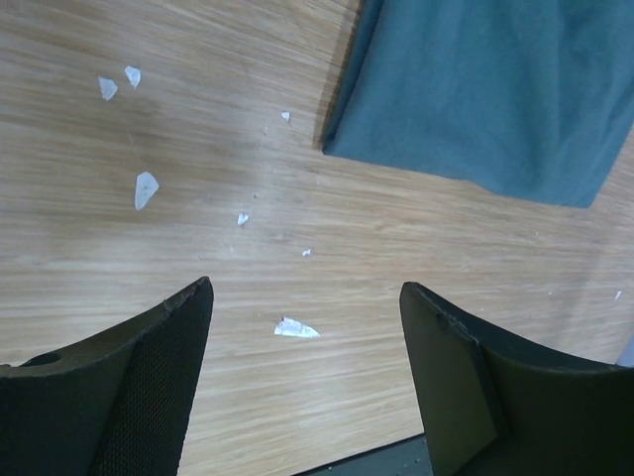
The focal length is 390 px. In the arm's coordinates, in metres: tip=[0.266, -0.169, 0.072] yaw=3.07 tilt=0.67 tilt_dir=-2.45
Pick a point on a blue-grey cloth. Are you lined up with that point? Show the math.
Blue-grey cloth: pixel (500, 94)
Where the gripper would land if lowered straight down: (250, 232)
Error right in the image ≈ 0.159 m
Error up in the image ≈ 0.062 m
Image right, in the arm's axes = (cos(yaw), sin(yaw)) = (cos(3.07), sin(3.07)) = (-0.997, 0.072)
Image up, in the arm's axes = (-sin(yaw), cos(yaw)) = (-0.072, -0.997)
Move = error right × image right + error up × image up = 0.159 × (-0.997, 0.072) + 0.062 × (-0.072, -0.997) = (-0.163, -0.050) m
Target = tip + move = (0.266, -0.169) + (-0.163, -0.050) = (0.103, -0.219) m
Length of the move = √((-0.163)² + (-0.050)²) = 0.170 m
Lined up (within 0.02 m)? 0.170 ≥ 0.02, so no
